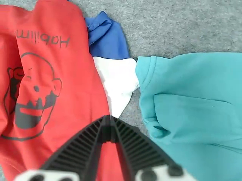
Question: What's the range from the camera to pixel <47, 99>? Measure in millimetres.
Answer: Approximately 249 mm

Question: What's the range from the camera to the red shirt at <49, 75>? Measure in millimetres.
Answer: Approximately 249 mm

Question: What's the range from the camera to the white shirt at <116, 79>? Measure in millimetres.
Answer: Approximately 250 mm

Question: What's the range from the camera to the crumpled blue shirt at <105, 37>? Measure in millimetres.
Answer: Approximately 279 mm

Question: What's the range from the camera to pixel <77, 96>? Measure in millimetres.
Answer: Approximately 229 mm

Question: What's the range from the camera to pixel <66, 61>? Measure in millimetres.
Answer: Approximately 239 mm

